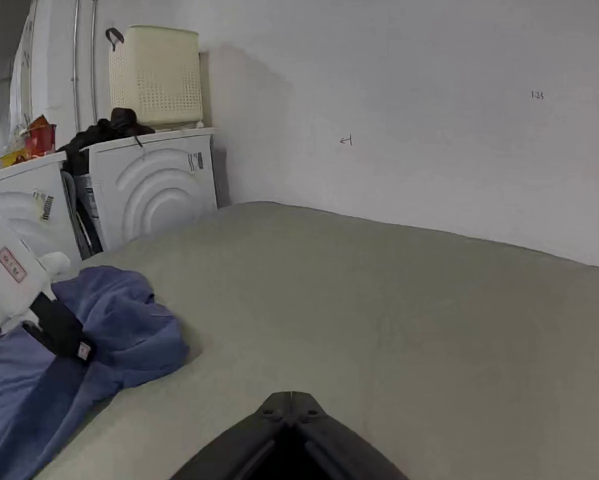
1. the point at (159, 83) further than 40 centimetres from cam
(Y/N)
Y
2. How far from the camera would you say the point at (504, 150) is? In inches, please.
27.9 inches
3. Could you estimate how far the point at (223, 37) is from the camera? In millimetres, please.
1136 millimetres
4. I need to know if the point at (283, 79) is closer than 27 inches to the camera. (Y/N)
N
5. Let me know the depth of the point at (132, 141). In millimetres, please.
883 millimetres
